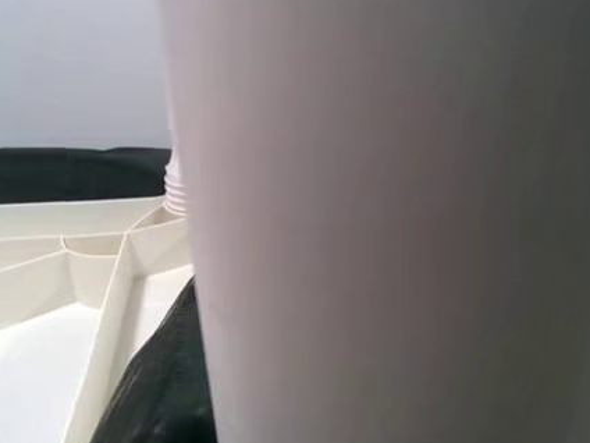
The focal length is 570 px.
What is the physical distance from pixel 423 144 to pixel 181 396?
41 millimetres

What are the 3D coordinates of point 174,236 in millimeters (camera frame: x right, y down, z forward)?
(-77, 9, 372)

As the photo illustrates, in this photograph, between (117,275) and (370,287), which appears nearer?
(370,287)

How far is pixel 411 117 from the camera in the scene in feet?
0.138

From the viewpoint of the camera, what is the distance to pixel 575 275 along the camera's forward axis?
4.7cm

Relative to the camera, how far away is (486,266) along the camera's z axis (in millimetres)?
47

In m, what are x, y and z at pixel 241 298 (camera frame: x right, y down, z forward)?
(-0.005, 0.008, 0.058)

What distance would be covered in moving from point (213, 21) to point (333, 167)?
0.053 ft

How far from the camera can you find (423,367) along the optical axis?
52 millimetres

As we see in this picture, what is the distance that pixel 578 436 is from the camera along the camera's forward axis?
2.22 inches

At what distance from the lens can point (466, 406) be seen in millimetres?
54

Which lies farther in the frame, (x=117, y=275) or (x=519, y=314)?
(x=117, y=275)

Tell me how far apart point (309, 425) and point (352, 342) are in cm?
1.2

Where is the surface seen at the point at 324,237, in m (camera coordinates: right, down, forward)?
(0.003, 0.001, 0.049)

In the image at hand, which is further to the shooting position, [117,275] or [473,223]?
[117,275]

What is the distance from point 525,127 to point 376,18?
0.045 feet

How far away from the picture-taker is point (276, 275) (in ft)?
0.175

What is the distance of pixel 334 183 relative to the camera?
0.046m

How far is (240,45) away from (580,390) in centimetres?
4.5

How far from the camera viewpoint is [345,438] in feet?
0.192

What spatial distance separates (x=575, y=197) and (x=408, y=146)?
1.4 cm
